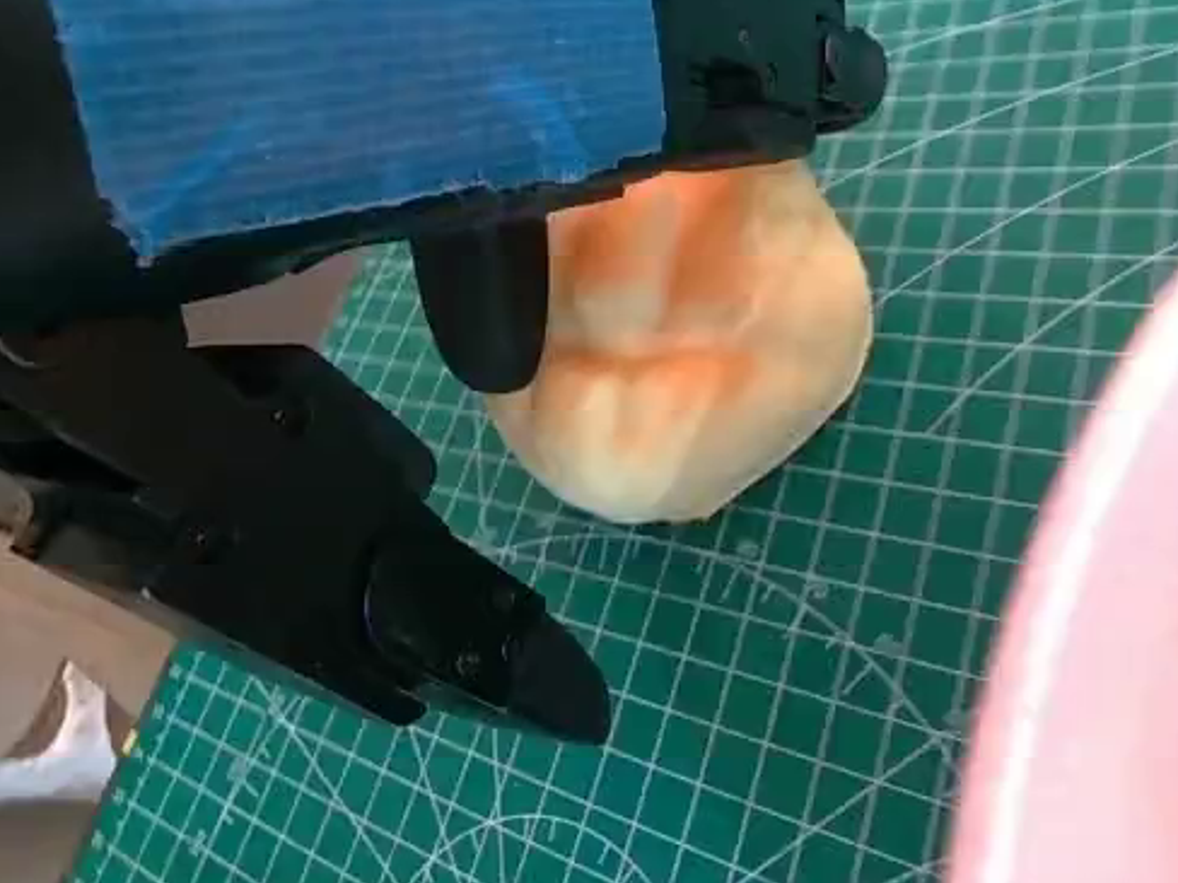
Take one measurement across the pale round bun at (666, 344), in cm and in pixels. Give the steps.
Real span ≈ 6.8 cm
Endpoints: (508, 441), (848, 234)
Span in pixels = √((848 − 508)² + (441 − 234)²) = 398 px
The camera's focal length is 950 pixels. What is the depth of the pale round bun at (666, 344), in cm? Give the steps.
Distance from the camera = focal length × real span / span in pixels = 950 × 6.8 / 398 = 16.2 cm
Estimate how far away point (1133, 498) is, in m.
0.07
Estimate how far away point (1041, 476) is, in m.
0.16
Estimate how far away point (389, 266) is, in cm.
26.9
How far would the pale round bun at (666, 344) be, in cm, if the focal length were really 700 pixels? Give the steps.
Distance from the camera = focal length × real span / span in pixels = 700 × 6.8 / 398 = 12.0 cm
